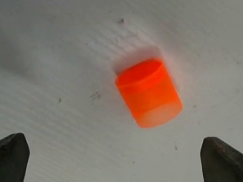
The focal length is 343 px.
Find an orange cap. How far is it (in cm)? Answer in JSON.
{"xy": [149, 92], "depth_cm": 16.9}
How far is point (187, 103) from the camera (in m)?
0.198
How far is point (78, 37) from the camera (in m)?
0.165
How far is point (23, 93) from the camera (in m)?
0.182
